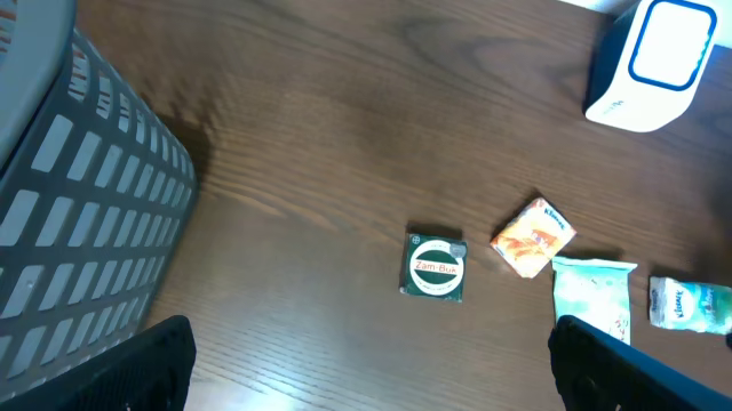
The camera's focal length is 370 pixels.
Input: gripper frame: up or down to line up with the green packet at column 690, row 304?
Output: down
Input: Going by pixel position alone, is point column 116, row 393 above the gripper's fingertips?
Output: no
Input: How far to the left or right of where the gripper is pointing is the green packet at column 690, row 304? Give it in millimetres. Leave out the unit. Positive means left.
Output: -335
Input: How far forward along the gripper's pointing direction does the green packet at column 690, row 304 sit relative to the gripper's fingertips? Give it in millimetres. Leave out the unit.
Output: 228
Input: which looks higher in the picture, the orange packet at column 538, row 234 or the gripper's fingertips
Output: the orange packet at column 538, row 234
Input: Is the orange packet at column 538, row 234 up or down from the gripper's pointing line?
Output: down
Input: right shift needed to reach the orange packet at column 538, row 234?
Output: yes
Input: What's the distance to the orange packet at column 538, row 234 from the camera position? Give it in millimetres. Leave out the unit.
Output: 389
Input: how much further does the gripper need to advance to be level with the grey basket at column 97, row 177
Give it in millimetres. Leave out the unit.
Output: 126
